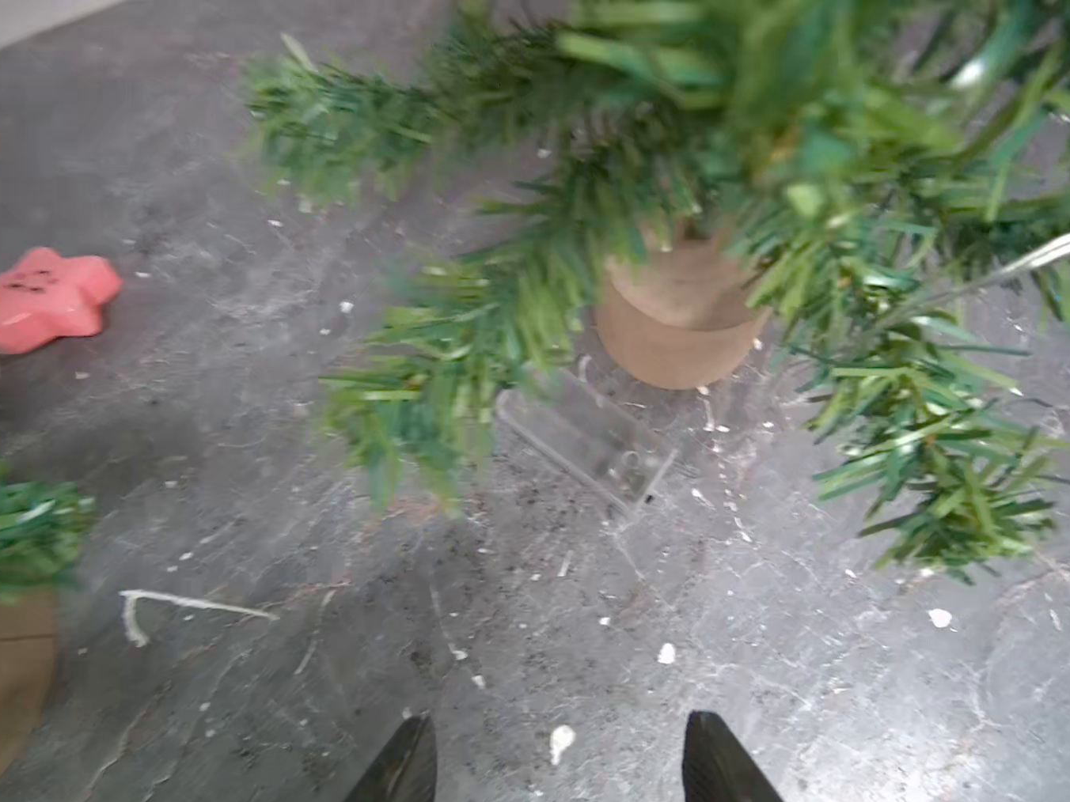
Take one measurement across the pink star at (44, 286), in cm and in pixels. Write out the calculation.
True size: about 4.6 cm
Edges: (35, 248), (58, 337)
Size in the image = sqrt((58 - 35)^2 + (337 - 248)^2) = 92 px
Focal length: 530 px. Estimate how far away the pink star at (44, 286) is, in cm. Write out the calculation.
Depth = focal length * true size / size in the image = 530 * 4.6 / 92 = 26.5 cm
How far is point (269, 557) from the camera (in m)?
0.23
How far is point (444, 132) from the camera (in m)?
0.17
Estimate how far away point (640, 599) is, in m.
0.22
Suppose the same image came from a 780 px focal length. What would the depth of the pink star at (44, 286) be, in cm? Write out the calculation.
Depth = focal length * true size / size in the image = 780 * 4.6 / 92 = 39.0 cm
